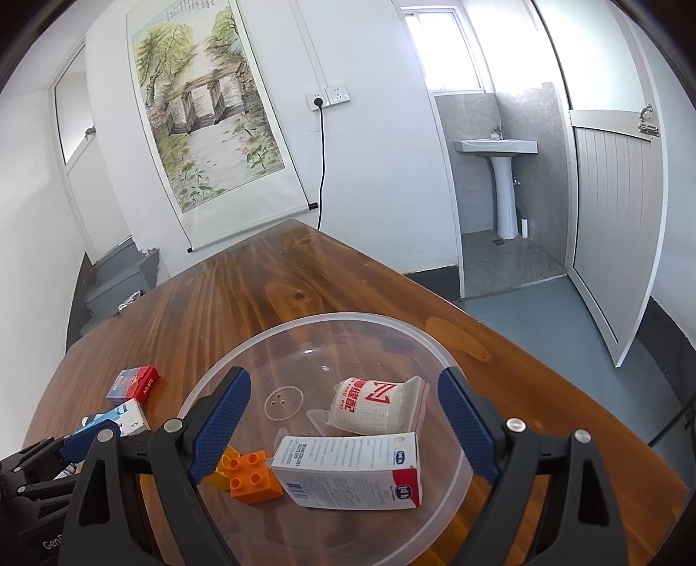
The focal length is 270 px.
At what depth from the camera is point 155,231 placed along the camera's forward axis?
1.28 meters

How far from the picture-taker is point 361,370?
22.1 centimetres

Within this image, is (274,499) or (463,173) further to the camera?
(463,173)

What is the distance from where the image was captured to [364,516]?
0.12 m

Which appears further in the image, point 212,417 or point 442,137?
point 442,137

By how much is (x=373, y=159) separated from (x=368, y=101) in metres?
0.27

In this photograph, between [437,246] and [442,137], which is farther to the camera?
[437,246]

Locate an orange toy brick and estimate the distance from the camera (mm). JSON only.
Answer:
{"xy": [252, 477], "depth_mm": 137}

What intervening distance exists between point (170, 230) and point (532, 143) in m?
2.30

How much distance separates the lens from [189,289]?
539 mm

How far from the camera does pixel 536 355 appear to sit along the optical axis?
928mm

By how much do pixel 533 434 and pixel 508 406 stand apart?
112 millimetres

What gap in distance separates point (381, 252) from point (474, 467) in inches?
48.81

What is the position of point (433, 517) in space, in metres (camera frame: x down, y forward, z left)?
(0.100, 0.086, -0.041)

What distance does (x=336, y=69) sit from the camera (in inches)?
32.34

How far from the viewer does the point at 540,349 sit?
94.0 cm

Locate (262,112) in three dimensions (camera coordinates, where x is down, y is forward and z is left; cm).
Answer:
(-81.2, 93.2, 35.5)

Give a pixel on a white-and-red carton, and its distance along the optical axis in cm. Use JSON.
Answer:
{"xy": [353, 473], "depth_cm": 10.5}

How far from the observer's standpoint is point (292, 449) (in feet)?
0.41
